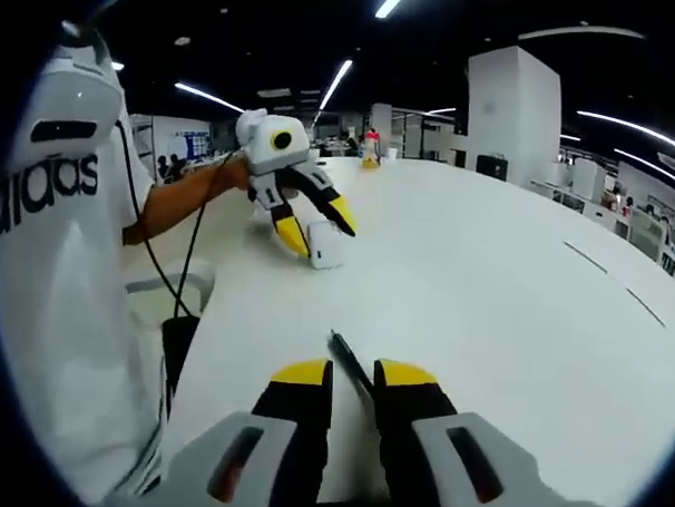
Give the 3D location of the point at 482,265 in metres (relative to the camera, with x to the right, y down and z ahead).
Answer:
(0.175, 0.014, 0.244)

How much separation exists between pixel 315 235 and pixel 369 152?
85.1 cm

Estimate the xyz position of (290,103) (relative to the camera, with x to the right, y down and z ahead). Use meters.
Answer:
(-1.458, -4.427, 5.801)

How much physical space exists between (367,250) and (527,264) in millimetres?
225

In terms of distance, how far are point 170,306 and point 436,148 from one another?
7621 millimetres

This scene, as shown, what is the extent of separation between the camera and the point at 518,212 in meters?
0.480

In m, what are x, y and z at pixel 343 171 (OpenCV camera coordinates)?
(0.023, -0.353, 0.963)

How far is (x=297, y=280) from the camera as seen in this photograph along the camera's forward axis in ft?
0.754

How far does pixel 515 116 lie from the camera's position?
1.905 m

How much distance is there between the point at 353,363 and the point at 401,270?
0.135 metres

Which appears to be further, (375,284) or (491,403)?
(375,284)

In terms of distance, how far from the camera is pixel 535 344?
129 millimetres

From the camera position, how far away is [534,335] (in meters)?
0.137

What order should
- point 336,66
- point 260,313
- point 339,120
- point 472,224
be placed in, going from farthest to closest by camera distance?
point 339,120 > point 336,66 > point 472,224 > point 260,313

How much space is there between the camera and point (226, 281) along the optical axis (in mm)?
229

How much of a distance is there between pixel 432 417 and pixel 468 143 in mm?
3871

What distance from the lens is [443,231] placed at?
13.48 inches

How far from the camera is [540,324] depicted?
14.6cm

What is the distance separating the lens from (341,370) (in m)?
0.135

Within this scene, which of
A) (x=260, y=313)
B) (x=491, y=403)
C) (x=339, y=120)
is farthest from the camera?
(x=339, y=120)

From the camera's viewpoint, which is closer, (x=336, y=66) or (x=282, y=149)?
(x=282, y=149)

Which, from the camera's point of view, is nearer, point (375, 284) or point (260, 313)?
point (260, 313)
